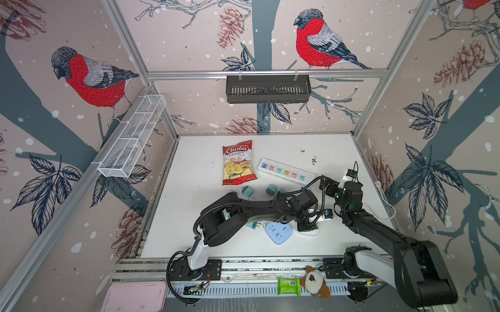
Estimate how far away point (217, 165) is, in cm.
108.1
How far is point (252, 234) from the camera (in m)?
0.84
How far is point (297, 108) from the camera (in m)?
1.15
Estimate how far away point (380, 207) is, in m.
0.91
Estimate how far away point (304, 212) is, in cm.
73.0
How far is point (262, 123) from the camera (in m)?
1.23
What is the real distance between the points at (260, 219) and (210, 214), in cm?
14.8
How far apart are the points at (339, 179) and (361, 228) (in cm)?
22.9
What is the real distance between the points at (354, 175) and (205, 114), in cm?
87.2
